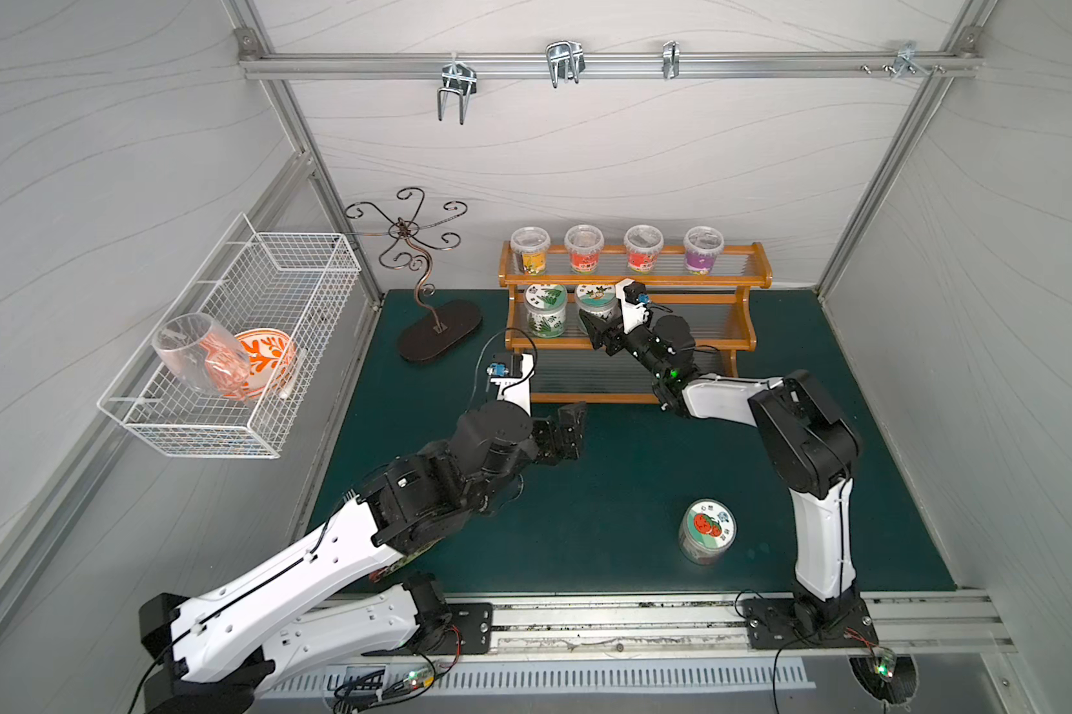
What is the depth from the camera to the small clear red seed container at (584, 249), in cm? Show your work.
Opposite edges: (584, 224), (584, 274)
Real size ~ 9.0 cm
Apparent size = 274 - 224 = 50 px
Focal length ~ 470 px
Depth = focal length * real size / apparent size = 470 * 9.0 / 50 = 84.6 cm
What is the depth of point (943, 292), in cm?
87.8
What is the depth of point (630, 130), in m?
0.924
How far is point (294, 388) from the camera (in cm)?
67.7
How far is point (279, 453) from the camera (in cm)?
60.7
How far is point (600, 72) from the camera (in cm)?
81.3
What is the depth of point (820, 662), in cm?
72.6
